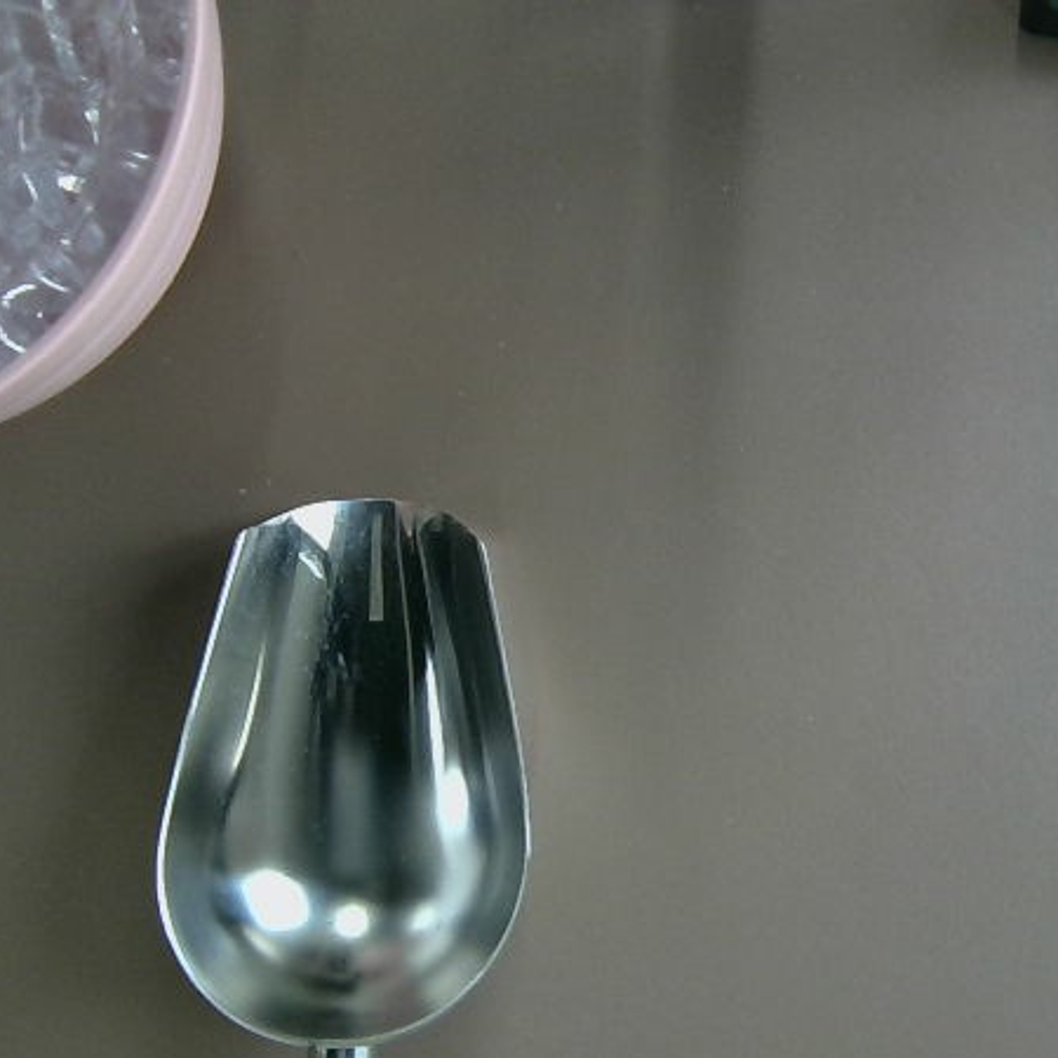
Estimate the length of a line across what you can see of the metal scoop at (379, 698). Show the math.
Physical size ≈ 14.5 cm
Endpoints: (297, 1041), (424, 511)
Size in the image = √((424 - 297)² + (1041 - 511)²) = 545 px
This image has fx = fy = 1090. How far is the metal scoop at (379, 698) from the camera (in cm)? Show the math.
Depth = focal length · physical size / size in the image = 1090 · 14.5 / 545 = 29.0 cm
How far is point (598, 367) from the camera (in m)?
0.33
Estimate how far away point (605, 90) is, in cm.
32.7
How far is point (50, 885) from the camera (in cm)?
31.9
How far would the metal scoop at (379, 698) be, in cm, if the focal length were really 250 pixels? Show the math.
Depth = focal length · physical size / size in the image = 250 · 14.5 / 545 = 6.7 cm
